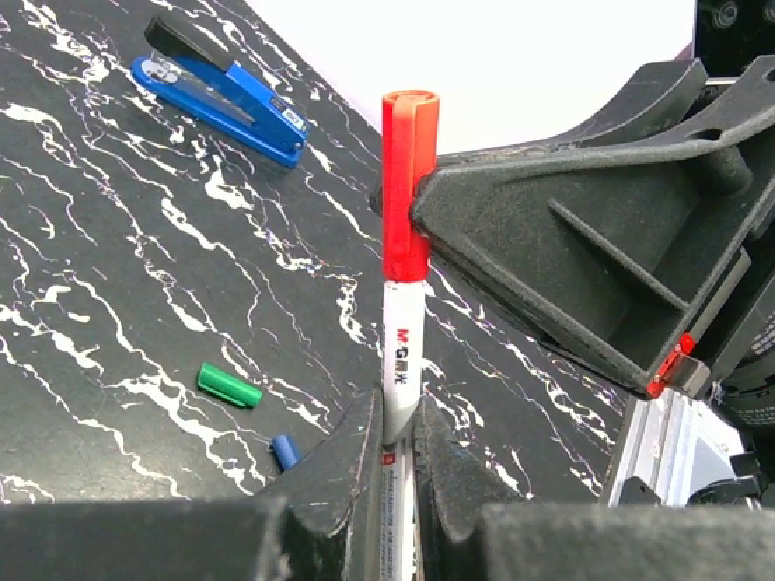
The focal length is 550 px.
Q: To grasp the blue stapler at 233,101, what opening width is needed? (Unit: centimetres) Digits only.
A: 5.4
